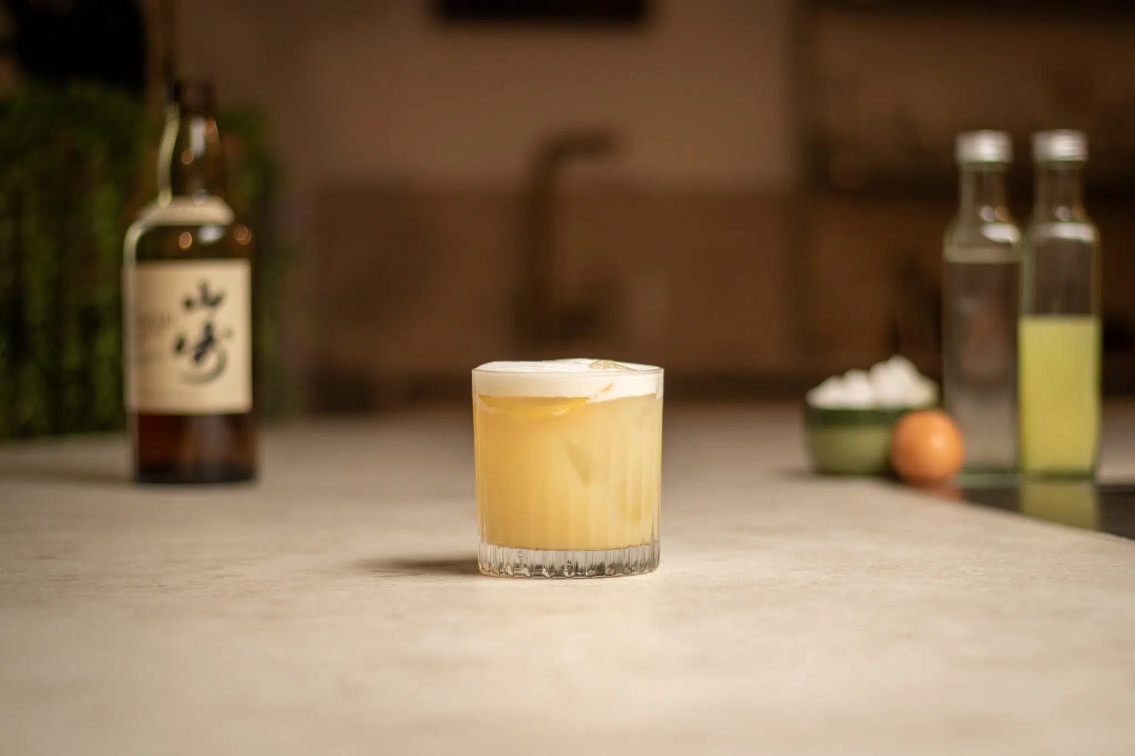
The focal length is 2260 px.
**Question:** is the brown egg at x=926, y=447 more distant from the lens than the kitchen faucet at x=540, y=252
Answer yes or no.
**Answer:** no

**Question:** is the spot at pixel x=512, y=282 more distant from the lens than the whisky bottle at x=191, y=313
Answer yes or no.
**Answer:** yes

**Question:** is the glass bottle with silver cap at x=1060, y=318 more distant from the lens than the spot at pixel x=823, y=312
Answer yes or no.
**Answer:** no

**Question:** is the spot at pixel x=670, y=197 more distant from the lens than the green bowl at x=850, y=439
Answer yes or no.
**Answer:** yes

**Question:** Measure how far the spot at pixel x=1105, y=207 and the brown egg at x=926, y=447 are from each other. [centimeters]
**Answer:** about 248.1 centimeters

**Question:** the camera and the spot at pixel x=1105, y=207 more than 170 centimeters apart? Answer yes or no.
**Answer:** yes

